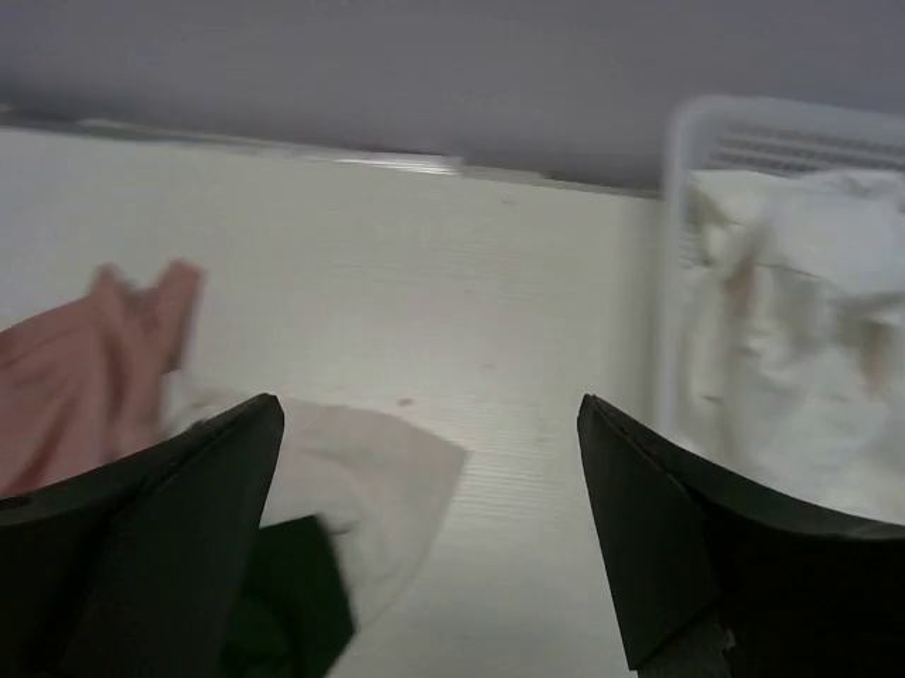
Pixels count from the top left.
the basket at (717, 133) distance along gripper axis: 12.1 inches
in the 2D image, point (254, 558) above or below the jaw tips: below
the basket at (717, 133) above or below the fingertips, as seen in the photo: above
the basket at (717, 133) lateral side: right
